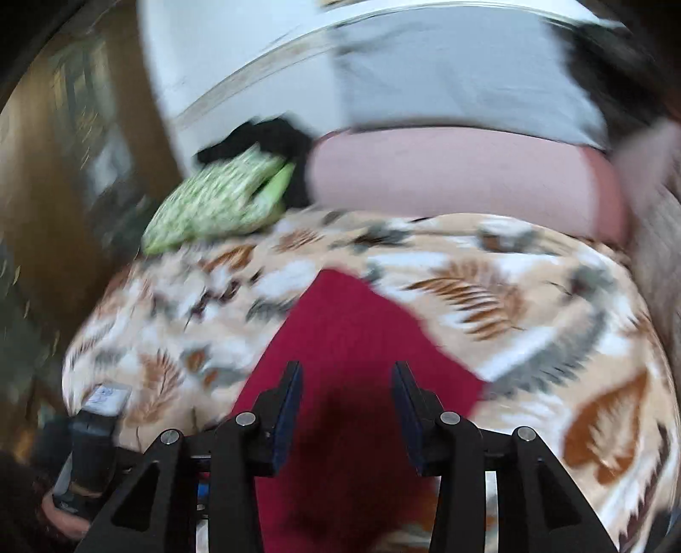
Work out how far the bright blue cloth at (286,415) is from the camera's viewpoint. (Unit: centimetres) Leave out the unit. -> no bright blue cloth in view
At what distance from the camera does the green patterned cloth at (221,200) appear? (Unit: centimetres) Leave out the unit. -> 55.4
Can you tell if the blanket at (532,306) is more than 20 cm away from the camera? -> yep
